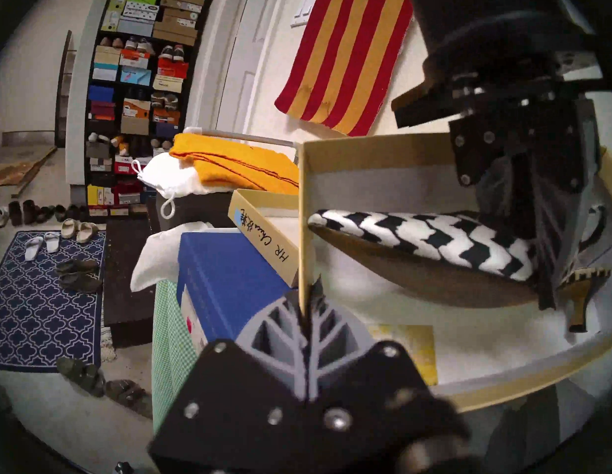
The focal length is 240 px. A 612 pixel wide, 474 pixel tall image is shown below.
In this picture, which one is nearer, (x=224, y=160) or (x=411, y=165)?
(x=411, y=165)

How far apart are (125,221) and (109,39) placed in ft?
4.117

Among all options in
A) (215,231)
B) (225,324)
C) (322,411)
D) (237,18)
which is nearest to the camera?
(322,411)

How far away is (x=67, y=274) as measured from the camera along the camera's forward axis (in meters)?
1.148

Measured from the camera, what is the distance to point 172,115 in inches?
65.47

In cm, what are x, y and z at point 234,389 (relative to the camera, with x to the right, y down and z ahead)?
(-1.8, 4.0, 5.8)

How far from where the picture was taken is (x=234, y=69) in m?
1.401

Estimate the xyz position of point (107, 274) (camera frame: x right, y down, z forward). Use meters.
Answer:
(-1.040, 0.200, 1.126)

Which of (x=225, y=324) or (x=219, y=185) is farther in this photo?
(x=219, y=185)

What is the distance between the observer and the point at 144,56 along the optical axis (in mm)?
1332

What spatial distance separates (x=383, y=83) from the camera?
434 mm

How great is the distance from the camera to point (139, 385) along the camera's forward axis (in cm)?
86.9

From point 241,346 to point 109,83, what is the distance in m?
2.067

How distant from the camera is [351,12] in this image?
47.0 cm

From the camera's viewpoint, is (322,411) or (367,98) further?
(367,98)

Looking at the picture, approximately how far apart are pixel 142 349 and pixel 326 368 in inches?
52.94

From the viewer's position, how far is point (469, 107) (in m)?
0.083

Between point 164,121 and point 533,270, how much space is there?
84.06 inches

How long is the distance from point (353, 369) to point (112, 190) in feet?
7.395

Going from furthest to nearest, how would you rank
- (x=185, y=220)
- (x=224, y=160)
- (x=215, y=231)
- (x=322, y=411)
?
(x=224, y=160) > (x=185, y=220) > (x=215, y=231) > (x=322, y=411)

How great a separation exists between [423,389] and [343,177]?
0.137m

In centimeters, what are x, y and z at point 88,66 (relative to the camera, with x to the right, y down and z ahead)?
(-145.1, -113.7, 117.9)

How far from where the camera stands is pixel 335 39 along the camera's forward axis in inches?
20.36
